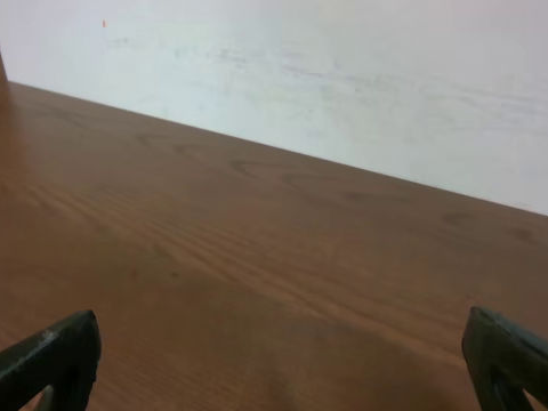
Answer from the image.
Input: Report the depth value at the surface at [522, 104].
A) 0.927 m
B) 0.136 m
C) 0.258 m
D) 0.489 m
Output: D
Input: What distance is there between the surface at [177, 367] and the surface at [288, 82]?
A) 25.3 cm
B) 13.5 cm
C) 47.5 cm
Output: C
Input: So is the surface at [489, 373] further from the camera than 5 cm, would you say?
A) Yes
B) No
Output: A
